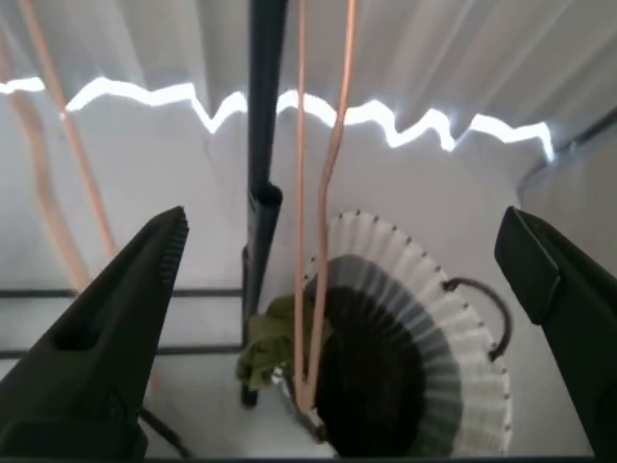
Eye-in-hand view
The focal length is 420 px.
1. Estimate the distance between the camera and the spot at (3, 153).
about 114.2 centimetres
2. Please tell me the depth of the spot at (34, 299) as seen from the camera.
about 102.8 centimetres
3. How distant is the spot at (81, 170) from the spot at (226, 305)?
about 55.2 centimetres
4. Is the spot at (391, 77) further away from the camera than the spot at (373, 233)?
yes
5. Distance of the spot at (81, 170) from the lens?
about 114.4 centimetres
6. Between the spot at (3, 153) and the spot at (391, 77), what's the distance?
about 111.6 centimetres
